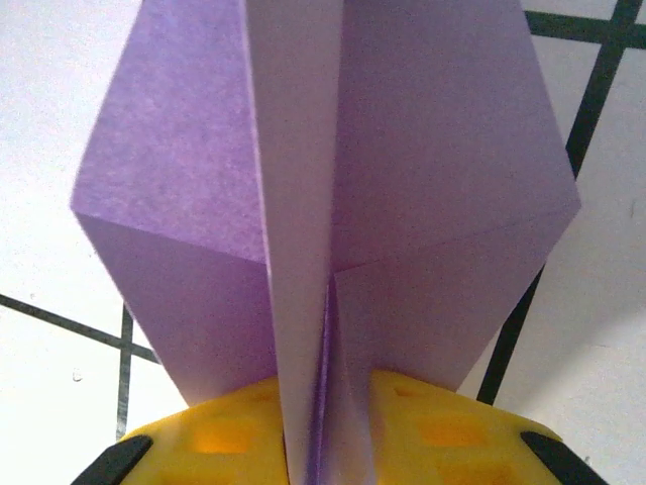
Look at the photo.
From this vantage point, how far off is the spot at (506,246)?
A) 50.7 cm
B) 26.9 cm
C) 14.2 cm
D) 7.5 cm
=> D) 7.5 cm
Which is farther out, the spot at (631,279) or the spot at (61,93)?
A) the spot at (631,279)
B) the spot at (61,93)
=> B) the spot at (61,93)
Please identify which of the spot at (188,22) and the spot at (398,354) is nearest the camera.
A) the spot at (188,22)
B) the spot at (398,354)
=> A) the spot at (188,22)
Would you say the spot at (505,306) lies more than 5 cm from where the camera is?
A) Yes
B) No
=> A) Yes
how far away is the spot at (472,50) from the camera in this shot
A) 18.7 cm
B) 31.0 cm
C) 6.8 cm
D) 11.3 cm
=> C) 6.8 cm
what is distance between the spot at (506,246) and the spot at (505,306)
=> 1.5 cm
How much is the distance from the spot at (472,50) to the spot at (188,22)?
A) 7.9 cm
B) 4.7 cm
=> B) 4.7 cm
